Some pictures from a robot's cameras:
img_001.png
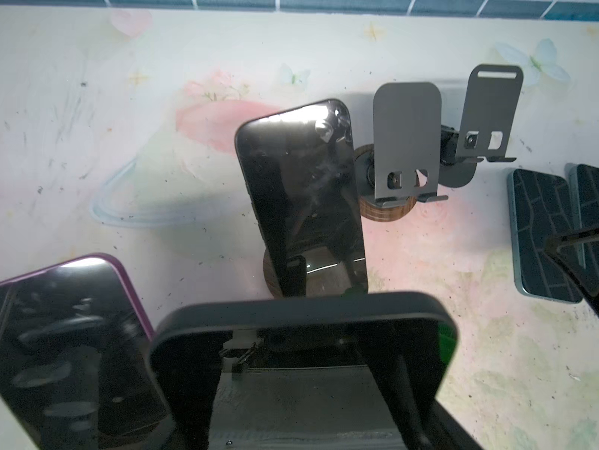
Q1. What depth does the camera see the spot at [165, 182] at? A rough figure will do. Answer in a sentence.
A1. The depth at the spot at [165, 182] is 11 in.

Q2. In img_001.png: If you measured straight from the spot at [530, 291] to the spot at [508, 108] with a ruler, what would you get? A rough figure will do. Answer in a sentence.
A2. From the spot at [530, 291] to the spot at [508, 108] it is 7 in.

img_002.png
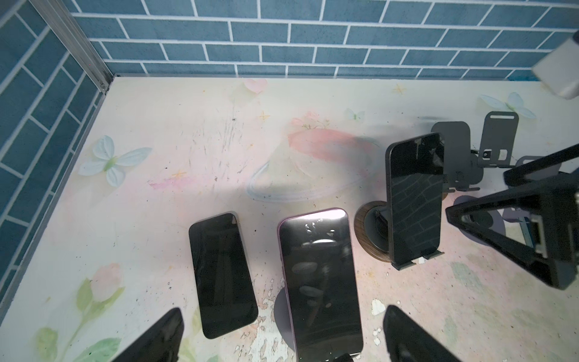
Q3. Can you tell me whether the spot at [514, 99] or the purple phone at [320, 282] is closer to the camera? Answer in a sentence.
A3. In the depth comparison of the spot at [514, 99] and the purple phone at [320, 282], the closer one is the purple phone at [320, 282].

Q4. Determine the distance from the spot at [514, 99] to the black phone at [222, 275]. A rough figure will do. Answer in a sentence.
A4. Between the spot at [514, 99] and the black phone at [222, 275], the distance is 29 in.

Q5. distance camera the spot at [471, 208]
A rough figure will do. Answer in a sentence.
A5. The spot at [471, 208] has a depth from the camera of 6 in.

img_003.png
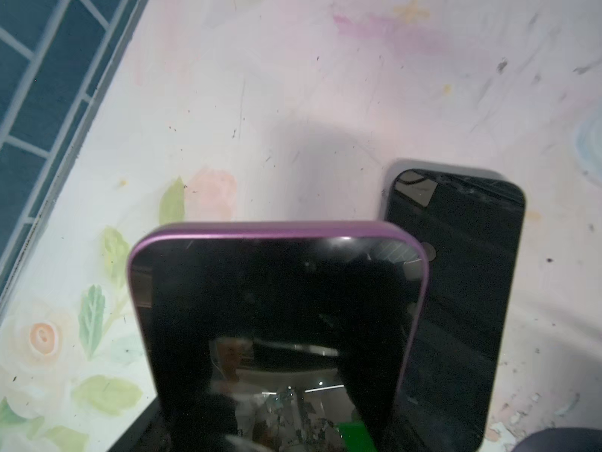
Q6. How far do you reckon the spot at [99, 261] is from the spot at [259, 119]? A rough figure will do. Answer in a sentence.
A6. The estimated distance from the spot at [259, 119] to the spot at [99, 261] is 6 in.

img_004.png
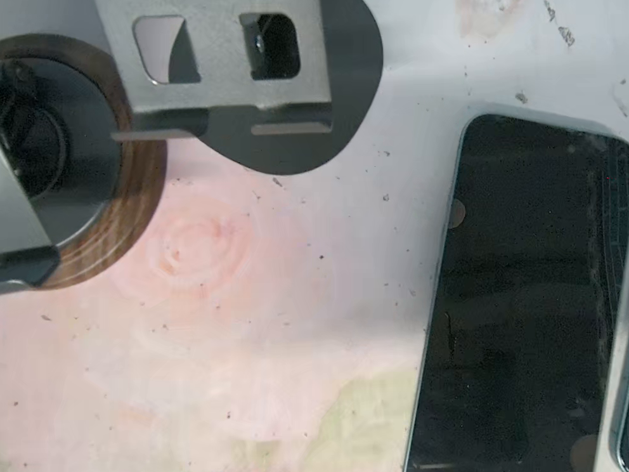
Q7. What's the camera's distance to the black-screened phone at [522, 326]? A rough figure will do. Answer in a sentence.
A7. Measured from the camera, the black-screened phone at [522, 326] is 6 in away.

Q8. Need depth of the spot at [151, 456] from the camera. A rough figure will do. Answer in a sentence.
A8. From the look of it, the spot at [151, 456] is 7 in from the camera.

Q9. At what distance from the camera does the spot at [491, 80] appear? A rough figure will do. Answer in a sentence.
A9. Relative to the camera, the spot at [491, 80] sits at a depth of 7 in.

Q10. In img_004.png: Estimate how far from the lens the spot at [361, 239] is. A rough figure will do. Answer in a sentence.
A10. Looking through the camera, the spot at [361, 239] is about 7 in away.

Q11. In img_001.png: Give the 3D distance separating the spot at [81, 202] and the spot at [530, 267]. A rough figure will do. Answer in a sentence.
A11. A string stretched from the spot at [81, 202] to the spot at [530, 267] would measure 19 in.

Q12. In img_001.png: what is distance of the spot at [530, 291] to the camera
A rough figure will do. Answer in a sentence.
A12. The z-distance from the camera to the spot at [530, 291] is 10 in.

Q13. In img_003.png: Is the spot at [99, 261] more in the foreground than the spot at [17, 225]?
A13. yes

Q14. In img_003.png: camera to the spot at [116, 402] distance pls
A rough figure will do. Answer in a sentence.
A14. The estimated depth of the spot at [116, 402] from the camera is 6 in.

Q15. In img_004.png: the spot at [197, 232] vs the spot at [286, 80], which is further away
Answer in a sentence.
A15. Between the spot at [197, 232] and the spot at [286, 80], the more distant from the lens is the spot at [197, 232].

